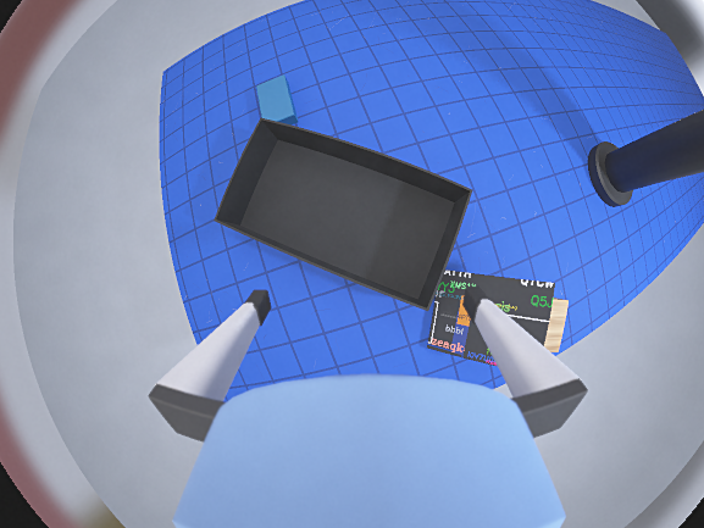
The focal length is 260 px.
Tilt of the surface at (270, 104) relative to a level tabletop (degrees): 0
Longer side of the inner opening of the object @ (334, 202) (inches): 8
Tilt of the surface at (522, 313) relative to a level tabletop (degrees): 37
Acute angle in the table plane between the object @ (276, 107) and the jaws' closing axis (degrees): 74
